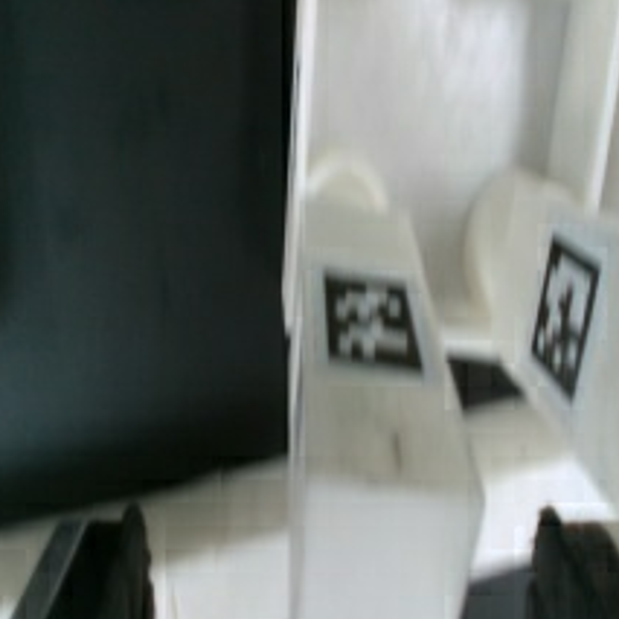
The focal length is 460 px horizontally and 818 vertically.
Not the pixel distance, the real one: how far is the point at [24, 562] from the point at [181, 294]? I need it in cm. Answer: approx 7.6 centimeters
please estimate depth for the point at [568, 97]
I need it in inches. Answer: Roughly 6.6 inches.
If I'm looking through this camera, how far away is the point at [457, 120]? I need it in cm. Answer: 16.7 centimeters from the camera.
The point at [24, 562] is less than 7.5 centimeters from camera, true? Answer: No
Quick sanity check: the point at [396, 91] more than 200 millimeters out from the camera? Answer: No
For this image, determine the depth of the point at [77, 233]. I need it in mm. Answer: 162 millimeters from the camera.
